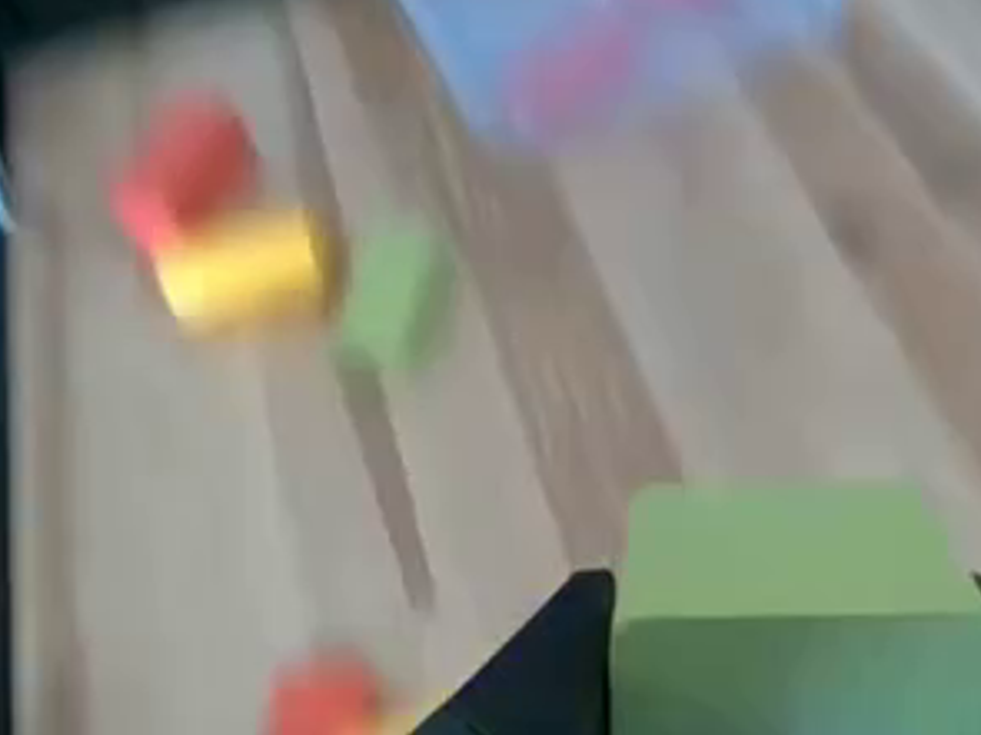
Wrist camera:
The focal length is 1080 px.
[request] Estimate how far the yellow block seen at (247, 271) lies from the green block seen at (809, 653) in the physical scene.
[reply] 37.3 centimeters
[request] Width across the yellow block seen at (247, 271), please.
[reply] 3.8 centimeters
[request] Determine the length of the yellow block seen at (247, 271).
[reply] 6.5 centimeters
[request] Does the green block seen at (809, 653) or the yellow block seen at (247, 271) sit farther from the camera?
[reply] The yellow block
